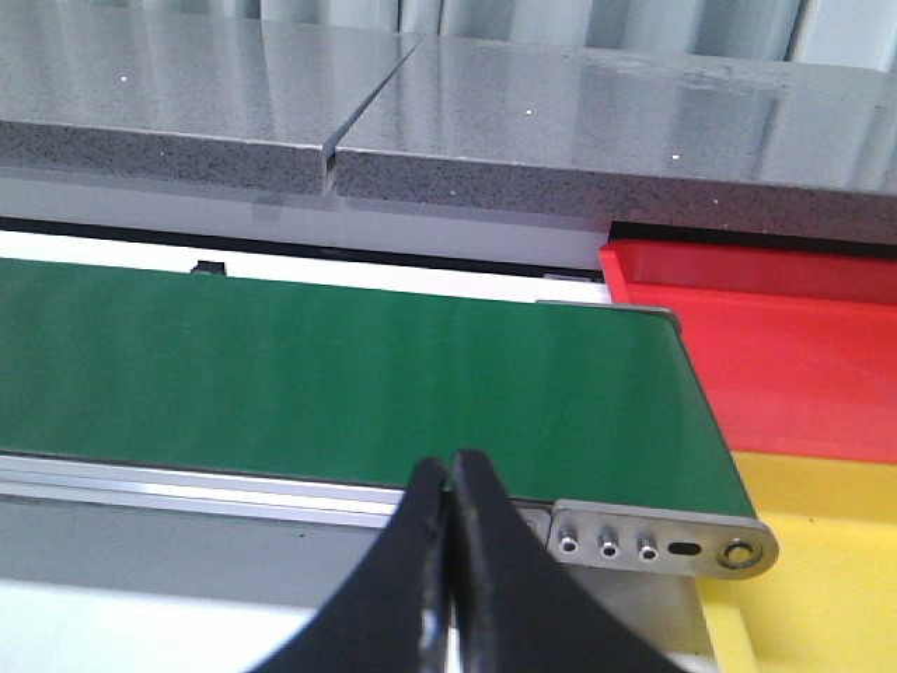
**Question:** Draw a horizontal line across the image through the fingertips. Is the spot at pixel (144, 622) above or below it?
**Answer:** Below.

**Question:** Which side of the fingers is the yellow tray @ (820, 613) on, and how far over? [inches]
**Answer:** right by 6.2

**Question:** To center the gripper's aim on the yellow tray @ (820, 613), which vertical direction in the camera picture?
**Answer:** down

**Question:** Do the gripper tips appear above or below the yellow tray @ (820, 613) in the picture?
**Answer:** Above.

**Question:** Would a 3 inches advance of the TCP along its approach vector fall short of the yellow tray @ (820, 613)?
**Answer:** Yes.

